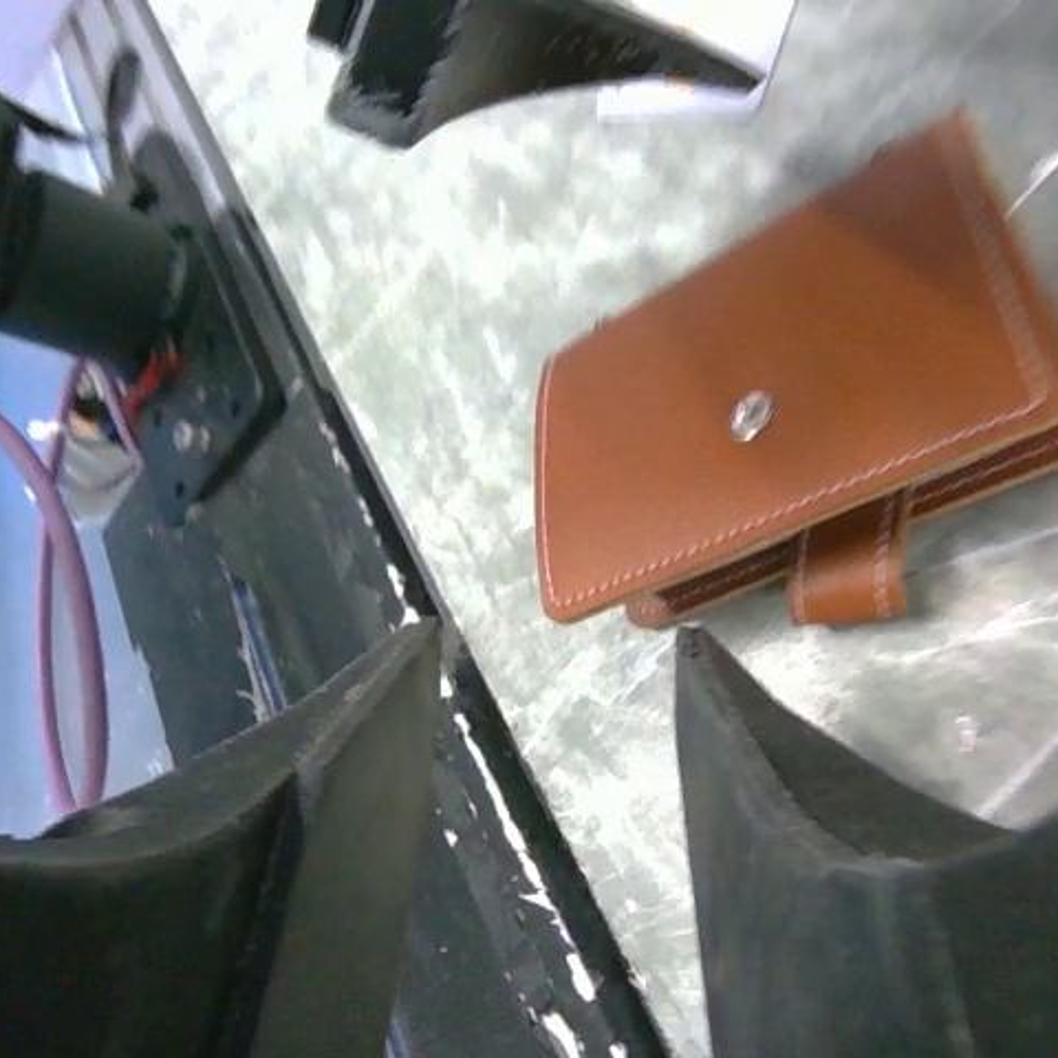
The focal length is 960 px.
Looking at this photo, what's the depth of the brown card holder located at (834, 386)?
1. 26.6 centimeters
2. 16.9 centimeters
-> 2
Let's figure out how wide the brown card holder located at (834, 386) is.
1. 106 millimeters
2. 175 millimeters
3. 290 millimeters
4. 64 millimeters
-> 1
